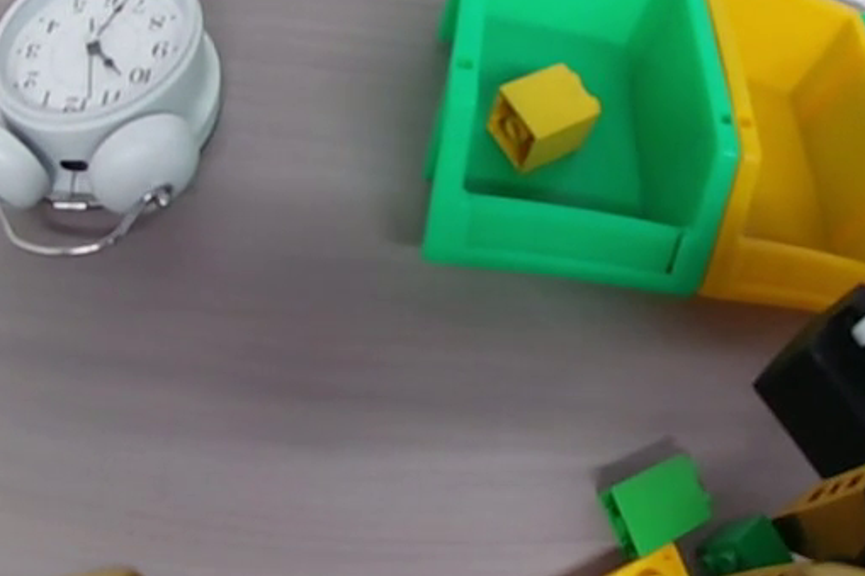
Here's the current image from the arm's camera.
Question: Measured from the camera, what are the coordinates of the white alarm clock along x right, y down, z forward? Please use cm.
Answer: (-15.1, -8.6, 26.5)

